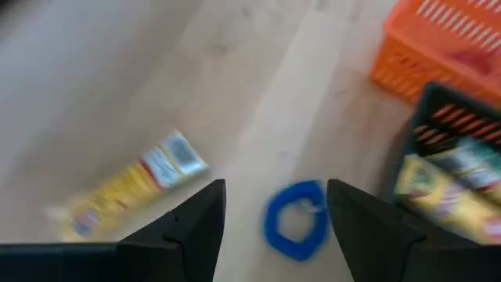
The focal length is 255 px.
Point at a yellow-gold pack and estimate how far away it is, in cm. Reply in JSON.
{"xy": [129, 192], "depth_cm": 17.5}
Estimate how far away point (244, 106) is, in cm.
20.3
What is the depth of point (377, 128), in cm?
20.1
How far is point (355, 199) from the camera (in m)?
0.085
